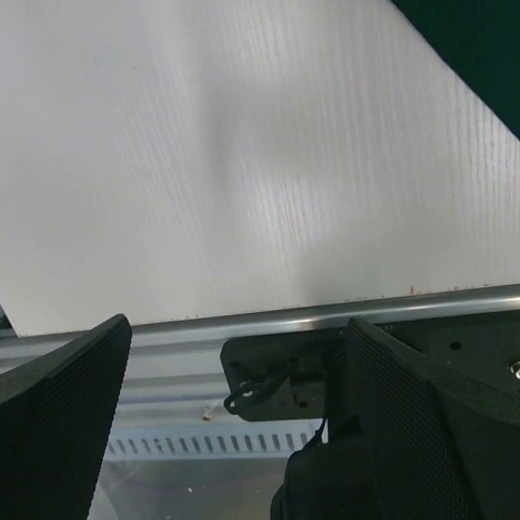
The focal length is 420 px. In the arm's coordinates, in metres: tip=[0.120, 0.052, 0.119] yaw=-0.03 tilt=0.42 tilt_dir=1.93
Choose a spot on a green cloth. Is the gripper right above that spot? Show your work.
Green cloth: at (512, 49)
Where the gripper would land: (271, 211)
Offset right in the picture ~ 0.108 m
Offset up in the picture ~ 0.086 m
Picture right, in the arm's axes = (cos(yaw), sin(yaw)) = (cos(-0.03), sin(-0.03)) = (1.000, -0.030)
Picture up, in the arm's axes = (-sin(yaw), cos(yaw)) = (0.030, 1.000)
Move = offset right * picture right + offset up * picture up = 0.108 * (1.000, -0.030) + 0.086 * (0.030, 1.000) = (0.111, 0.083) m
Goal = tip + move = (0.120, 0.052) + (0.111, 0.083) = (0.231, 0.135) m
Length of the move = sqrt(0.111**2 + 0.083**2) = 0.139 m
Lined up (within 0.02 m)? 0.139 >= 0.02, so no
